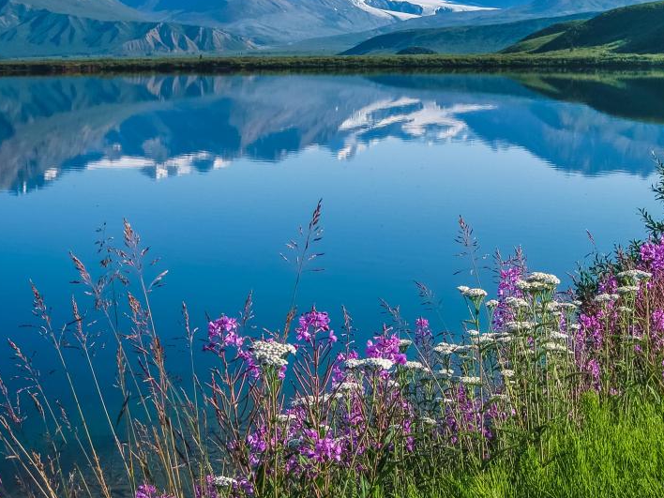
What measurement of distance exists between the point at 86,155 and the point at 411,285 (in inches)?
1468

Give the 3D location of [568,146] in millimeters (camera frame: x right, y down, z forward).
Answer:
(13799, -5952, 46883)

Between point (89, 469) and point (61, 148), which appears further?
point (61, 148)

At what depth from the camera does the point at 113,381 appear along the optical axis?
43.3ft

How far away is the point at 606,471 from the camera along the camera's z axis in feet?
17.7

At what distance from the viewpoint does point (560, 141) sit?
49.4m

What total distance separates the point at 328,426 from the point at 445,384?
198 centimetres

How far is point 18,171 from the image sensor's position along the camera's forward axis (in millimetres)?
43839

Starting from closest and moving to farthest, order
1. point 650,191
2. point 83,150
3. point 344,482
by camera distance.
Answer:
point 344,482, point 650,191, point 83,150

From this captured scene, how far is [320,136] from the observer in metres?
56.9

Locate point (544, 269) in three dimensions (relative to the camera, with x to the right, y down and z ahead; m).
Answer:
(5.06, 0.49, 19.29)

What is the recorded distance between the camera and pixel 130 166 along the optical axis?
45084mm

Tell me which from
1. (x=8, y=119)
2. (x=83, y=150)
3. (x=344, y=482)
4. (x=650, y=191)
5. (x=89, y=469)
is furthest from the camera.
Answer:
(x=8, y=119)

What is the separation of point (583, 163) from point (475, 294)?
36.5 m

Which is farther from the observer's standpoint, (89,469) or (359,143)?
(359,143)

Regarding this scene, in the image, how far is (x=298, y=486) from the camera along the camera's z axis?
6196 millimetres

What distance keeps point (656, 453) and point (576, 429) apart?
3.34ft

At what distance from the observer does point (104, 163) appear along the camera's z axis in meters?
47.2

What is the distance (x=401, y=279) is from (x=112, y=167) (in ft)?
98.3

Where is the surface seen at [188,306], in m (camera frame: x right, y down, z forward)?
(-3.07, 1.22, 17.81)

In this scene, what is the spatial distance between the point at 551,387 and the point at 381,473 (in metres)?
2.11

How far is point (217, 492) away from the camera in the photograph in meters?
5.77

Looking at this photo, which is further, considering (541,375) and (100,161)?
(100,161)
